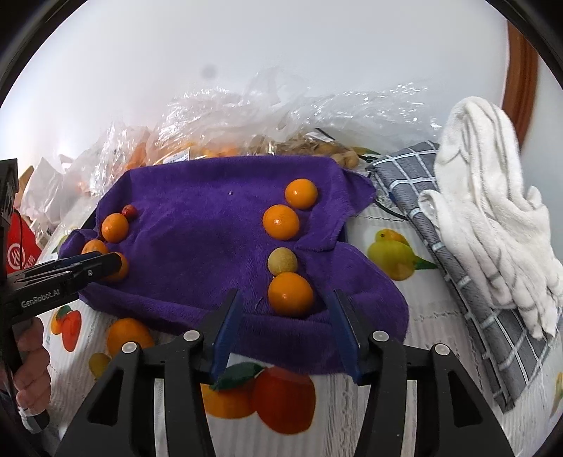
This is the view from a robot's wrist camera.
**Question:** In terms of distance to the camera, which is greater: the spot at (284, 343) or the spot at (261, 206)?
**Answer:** The spot at (261, 206).

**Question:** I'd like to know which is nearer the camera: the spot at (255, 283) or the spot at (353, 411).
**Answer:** The spot at (353, 411).

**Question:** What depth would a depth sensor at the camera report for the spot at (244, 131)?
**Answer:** Roughly 0.279 m.

